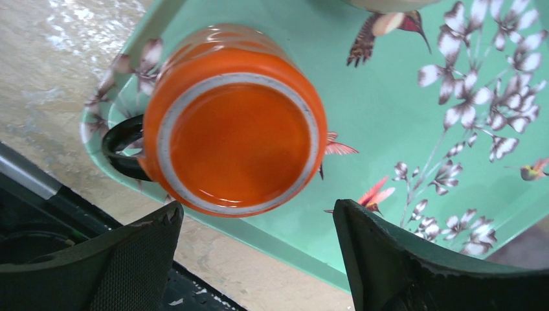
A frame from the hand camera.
[request] Would a 200 mm advance of the TCP along its approach vector fall short of the tray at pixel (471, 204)? Answer yes or no.
[reply] no
[request] How far is the mug at pixel (231, 126) from the end of the gripper fingers?
[reply] 54 mm
[request] Is the tray located on the left relative to the gripper in this image? Answer yes or no.
[reply] no
